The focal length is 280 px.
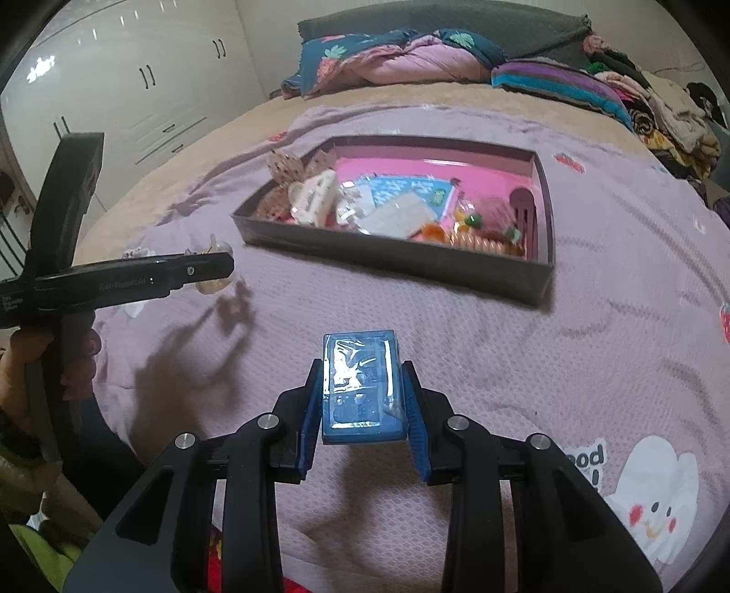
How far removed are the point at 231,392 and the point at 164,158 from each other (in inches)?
95.12

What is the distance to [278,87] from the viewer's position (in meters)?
2.119

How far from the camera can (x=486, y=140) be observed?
1.237 ft

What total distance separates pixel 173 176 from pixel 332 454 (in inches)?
36.67

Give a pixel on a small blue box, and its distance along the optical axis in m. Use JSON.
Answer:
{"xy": [362, 388], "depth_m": 0.095}

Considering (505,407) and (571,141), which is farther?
(571,141)

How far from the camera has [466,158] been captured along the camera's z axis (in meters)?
0.324

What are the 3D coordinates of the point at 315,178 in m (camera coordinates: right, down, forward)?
(-0.050, -0.130, 0.277)

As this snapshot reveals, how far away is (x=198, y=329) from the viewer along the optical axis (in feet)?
0.733

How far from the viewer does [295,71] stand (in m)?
1.918

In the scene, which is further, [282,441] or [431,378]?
[431,378]

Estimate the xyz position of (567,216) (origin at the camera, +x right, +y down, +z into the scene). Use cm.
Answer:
(21.9, -8.9, 23.1)

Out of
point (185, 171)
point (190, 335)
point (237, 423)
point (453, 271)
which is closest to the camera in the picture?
point (237, 423)

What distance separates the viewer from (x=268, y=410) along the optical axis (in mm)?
165

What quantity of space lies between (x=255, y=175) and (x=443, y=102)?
1.904ft

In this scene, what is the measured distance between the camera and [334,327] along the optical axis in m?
0.199

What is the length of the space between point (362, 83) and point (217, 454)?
1466mm

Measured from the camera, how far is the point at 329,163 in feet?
0.972
